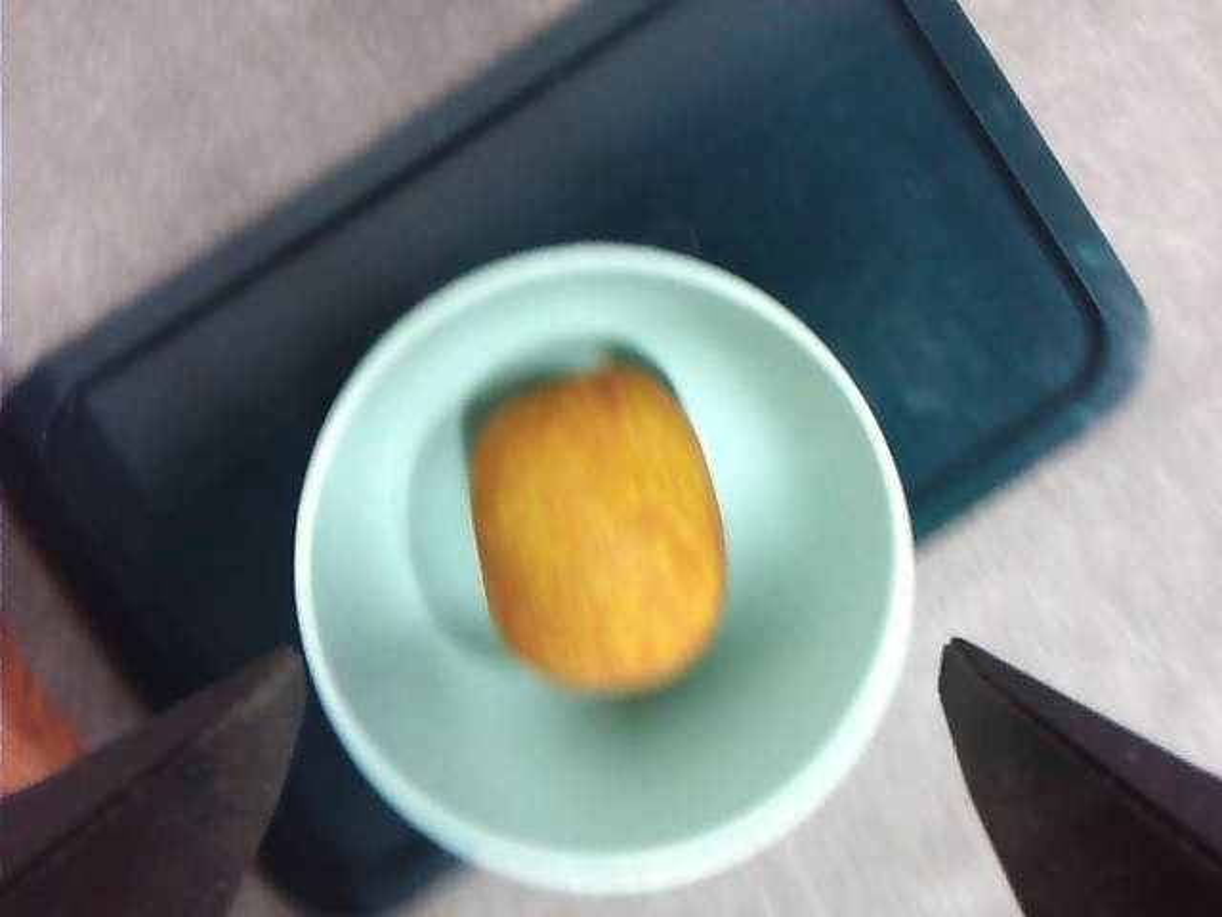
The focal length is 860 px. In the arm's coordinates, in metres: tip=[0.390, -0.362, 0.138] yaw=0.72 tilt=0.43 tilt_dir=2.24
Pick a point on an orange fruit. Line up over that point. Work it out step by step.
Orange fruit: at (600, 530)
Going straight down, the gripper lands at: (624, 619)
Offset right in the picture: about -0.005 m
Offset up in the picture: about 0.019 m
Picture right, in the arm's axes = (cos(yaw), sin(yaw)) = (cos(0.72), sin(0.72)) = (0.752, 0.659)
Picture up, in the arm's axes = (-sin(yaw), cos(yaw)) = (-0.659, 0.752)
Move = offset right * picture right + offset up * picture up = -0.005 * (0.752, 0.659) + 0.019 * (-0.659, 0.752) = (-0.016, 0.011) m
Target = tip + move = (0.390, -0.362) + (-0.016, 0.011) = (0.374, -0.351) m
Distance to move = sqrt((-0.016)^2 + 0.011^2) = 0.019 m
Lined up before the move (within 0.02 m)? 0.019 < 0.02, so yes
